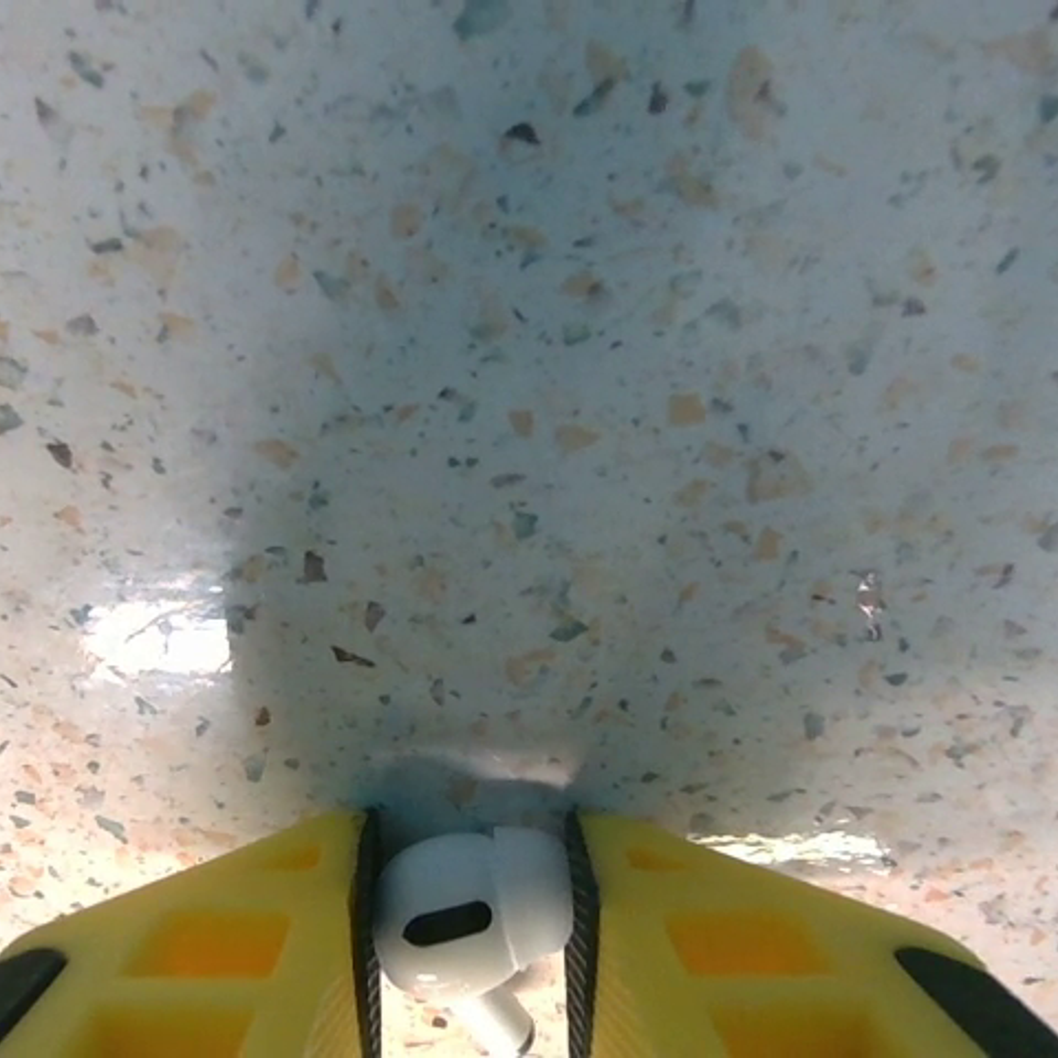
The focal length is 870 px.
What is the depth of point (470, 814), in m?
0.091
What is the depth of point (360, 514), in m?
0.076
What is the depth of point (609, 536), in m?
0.076
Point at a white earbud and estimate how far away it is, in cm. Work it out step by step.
Pixel: (463, 918)
Opposite edges: (440, 1004), (503, 828)
Apparent size = sqrt((503 - 440)^2 + (1004 - 828)^2) = 187 px
True size ≈ 1.8 cm
Depth = focal length * true size / apparent size = 870 * 1.8 / 187 = 8.4 cm
